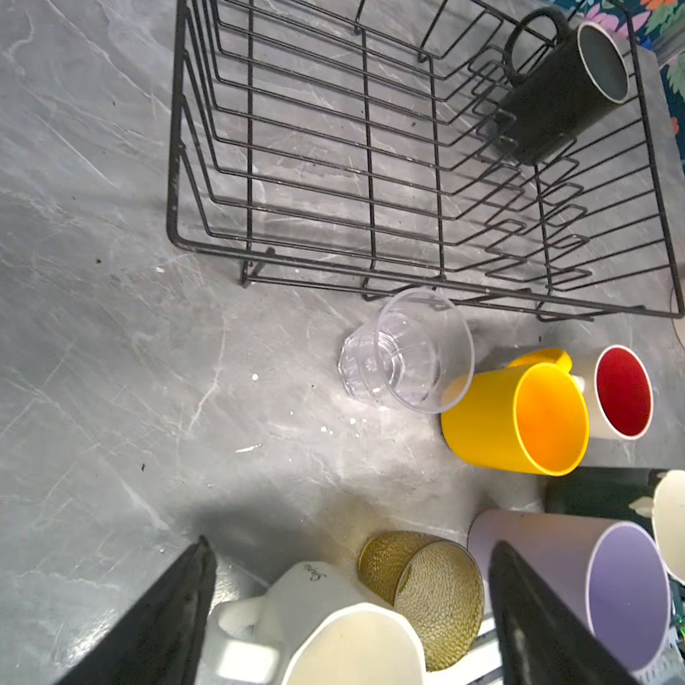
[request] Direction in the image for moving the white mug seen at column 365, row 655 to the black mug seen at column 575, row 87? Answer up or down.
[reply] up
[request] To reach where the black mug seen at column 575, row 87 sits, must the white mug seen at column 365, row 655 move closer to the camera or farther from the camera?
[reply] farther
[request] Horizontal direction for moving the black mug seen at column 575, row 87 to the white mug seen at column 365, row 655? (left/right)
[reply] left
